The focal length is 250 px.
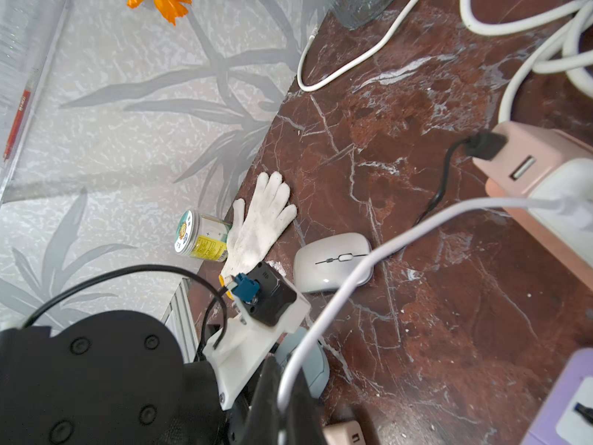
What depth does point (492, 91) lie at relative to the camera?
0.769ft

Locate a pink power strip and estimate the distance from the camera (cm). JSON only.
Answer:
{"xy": [549, 148], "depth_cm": 14.3}

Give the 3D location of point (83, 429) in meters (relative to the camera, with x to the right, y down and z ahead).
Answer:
(-0.078, 0.071, 0.086)

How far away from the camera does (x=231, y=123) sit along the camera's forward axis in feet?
1.66

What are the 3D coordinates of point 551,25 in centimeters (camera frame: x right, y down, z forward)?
(20.5, -14.9, 21.8)

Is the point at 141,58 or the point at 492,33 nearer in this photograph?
the point at 492,33

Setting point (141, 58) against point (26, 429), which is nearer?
point (26, 429)

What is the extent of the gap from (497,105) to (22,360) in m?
0.34

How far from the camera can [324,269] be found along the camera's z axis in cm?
28.2

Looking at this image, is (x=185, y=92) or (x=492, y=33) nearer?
(x=492, y=33)

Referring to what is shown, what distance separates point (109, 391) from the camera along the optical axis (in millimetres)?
96

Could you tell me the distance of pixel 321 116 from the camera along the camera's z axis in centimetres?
39.1

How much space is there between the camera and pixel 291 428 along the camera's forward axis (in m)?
0.06

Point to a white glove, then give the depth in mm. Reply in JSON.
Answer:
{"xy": [260, 223], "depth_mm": 423}

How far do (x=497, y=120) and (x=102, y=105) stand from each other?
1.716 feet

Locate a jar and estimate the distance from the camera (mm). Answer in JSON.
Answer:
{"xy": [202, 240], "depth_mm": 439}

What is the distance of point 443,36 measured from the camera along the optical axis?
28.2 cm

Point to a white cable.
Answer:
(341, 295)

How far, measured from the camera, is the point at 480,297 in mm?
203

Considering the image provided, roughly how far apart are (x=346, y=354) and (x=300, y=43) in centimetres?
51.9

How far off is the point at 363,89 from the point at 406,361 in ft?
1.00
